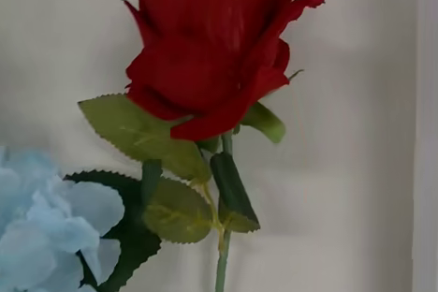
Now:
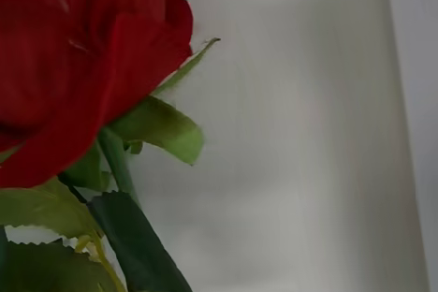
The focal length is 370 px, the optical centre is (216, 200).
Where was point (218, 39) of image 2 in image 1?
[302, 70]
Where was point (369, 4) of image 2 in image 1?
[406, 63]
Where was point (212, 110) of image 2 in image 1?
[290, 114]
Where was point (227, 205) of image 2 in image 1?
[287, 177]
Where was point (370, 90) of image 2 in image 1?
[397, 118]
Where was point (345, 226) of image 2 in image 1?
[363, 207]
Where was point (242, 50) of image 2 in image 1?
[317, 79]
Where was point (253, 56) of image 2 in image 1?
[323, 84]
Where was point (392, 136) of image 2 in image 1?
[407, 151]
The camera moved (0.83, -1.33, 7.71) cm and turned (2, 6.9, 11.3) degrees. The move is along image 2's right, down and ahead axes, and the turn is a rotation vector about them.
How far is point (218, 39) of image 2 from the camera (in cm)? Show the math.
Match in image 1: (302, 70)
Lens distortion: small
Without the rotation = (302, 70) rotated by (-2, -6.9, -11.3) degrees = (231, 77)
Shift in y = 77 − 39 = 38 px
Pixels from centre = 77 − 200 = -123 px
Depth = (focal length × move down − pixels from centre × move ahead) / shift = (370 × (-1.33) − (-123) × 7.71) / 38 = (-492.1 − (-948.33)) / 38 = 456.23 / 38 = 12.0 cm
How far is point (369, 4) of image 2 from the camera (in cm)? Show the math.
Match in image 1: (406, 63)
Lens distortion: small
Without the rotation = (406, 63) rotated by (-2, -6.9, -11.3) degrees = (324, 55)
Shift in y = 55 − 4 = 51 px
Pixels from centre = 55 − 200 = -145 px
Depth = (focal length × move down − pixels from centre × move ahead) / shift = (370 × (-1.33) − (-145) × 7.71) / 51 = (-492.1 − (-1117.95)) / 51 = 625.85 / 51 = 12.3 cm
